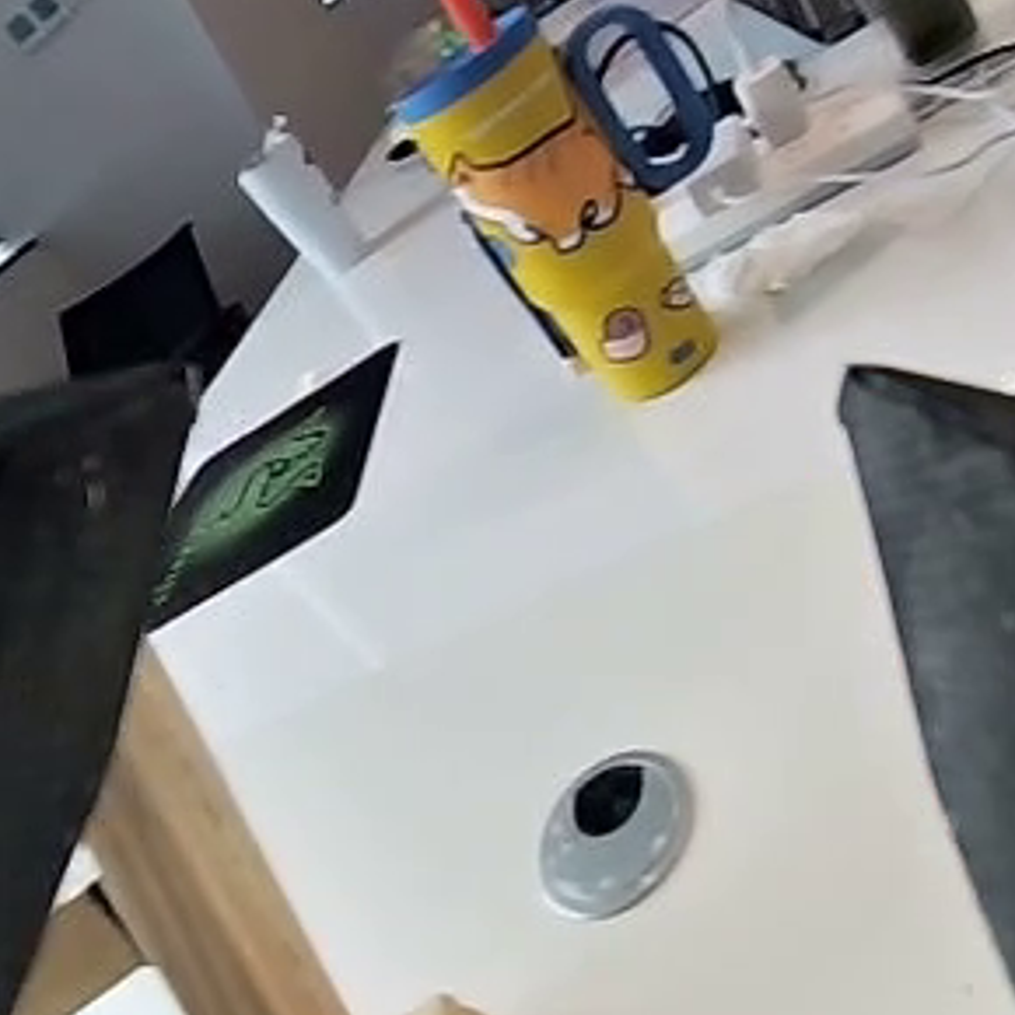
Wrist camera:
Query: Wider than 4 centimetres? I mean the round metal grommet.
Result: yes
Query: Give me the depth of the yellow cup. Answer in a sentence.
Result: Judging by eye, the yellow cup is 52.0 centimetres from the camera.
